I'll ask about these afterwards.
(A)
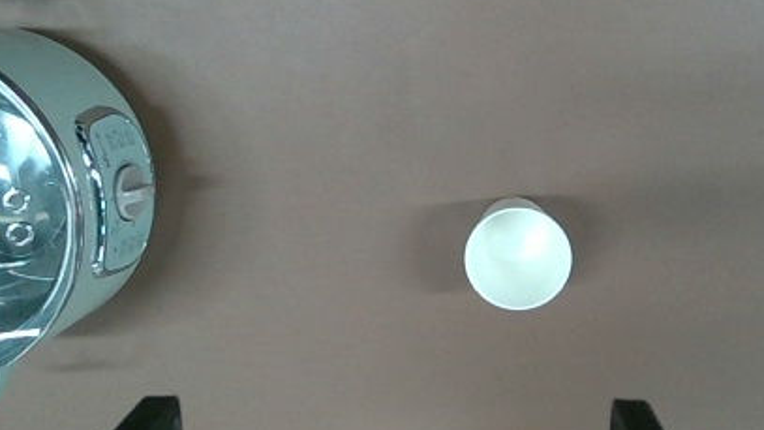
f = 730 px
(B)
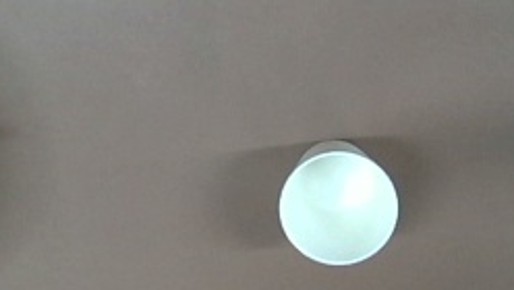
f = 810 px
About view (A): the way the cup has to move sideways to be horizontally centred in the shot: left.
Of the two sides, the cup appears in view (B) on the right.
